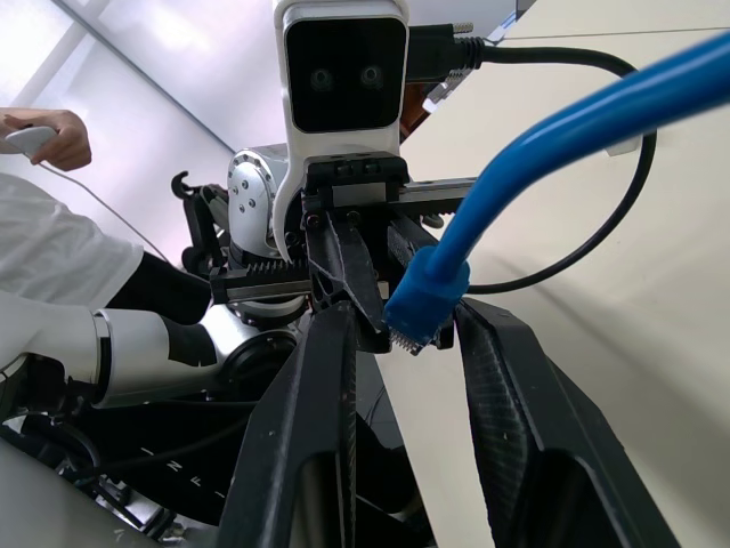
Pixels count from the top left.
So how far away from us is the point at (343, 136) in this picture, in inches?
approx. 6.4 inches

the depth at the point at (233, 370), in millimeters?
approx. 335 millimeters

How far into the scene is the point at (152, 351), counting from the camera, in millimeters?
approx. 305 millimeters

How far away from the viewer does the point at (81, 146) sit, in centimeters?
approx. 80.8 centimeters

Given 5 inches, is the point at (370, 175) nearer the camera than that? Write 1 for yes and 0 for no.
0

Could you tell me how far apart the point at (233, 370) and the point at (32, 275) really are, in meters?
approx. 0.603 meters

